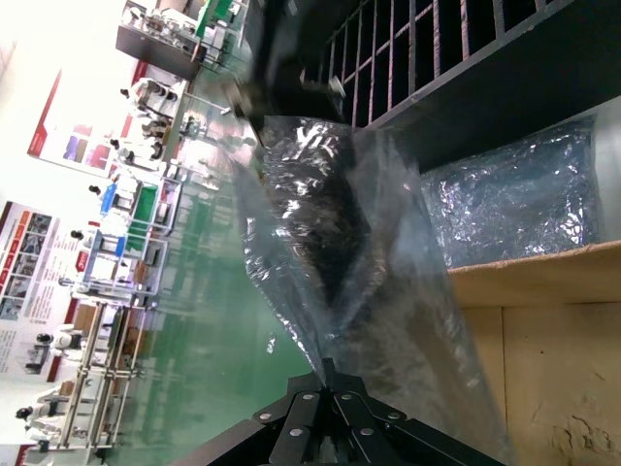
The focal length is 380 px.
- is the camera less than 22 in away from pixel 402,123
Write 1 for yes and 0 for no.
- 1
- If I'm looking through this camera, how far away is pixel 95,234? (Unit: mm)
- 6160 mm
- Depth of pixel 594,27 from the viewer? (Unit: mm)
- 297 mm
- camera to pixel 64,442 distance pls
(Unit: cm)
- 578.3 cm
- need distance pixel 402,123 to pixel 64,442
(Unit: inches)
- 291.0 in
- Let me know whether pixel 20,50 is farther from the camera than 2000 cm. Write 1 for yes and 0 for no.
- 0
